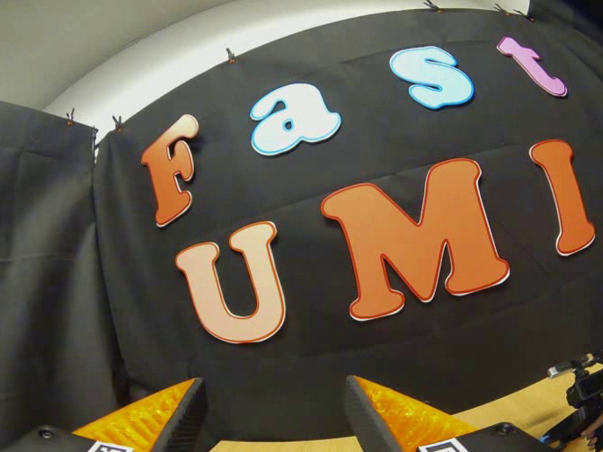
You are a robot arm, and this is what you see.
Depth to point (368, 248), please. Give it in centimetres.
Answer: 60.7 cm
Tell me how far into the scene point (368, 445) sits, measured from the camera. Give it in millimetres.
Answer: 89 mm
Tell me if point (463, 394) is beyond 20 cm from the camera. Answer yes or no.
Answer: Yes
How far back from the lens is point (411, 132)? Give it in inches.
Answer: 24.8 in
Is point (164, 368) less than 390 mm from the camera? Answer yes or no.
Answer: No
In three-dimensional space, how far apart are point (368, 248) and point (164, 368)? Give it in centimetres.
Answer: 75.6 cm
